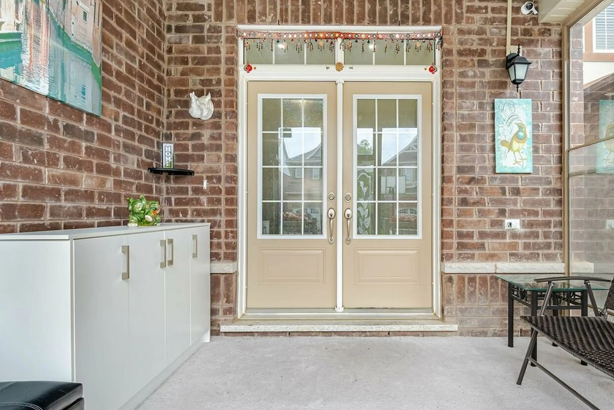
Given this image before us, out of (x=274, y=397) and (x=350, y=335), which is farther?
(x=350, y=335)

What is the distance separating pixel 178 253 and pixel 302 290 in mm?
1300

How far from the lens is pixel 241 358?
2868mm

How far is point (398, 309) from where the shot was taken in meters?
3.39

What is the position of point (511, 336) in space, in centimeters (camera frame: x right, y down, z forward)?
(172, 110, 280)

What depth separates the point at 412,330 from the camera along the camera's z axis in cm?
310

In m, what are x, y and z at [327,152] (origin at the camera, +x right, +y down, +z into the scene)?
(0.23, -0.51, 3.50)

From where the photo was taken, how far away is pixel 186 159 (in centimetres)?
350

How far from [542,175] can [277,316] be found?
9.26 feet

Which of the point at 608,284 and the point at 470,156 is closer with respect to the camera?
the point at 608,284

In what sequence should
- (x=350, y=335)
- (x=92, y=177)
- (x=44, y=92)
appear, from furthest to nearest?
(x=350, y=335) > (x=92, y=177) > (x=44, y=92)

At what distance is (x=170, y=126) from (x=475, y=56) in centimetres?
292

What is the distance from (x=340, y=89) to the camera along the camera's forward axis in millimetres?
3455

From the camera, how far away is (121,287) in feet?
6.60

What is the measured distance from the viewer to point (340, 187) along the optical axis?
11.4ft

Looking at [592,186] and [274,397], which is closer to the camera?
[274,397]

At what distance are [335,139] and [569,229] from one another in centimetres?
232

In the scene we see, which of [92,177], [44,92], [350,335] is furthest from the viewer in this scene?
[350,335]

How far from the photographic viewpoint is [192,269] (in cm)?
291

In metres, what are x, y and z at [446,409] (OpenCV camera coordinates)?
(0.81, 1.17, 1.96)

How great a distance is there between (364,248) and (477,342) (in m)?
1.30

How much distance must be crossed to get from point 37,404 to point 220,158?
7.71 ft

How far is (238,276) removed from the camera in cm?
346
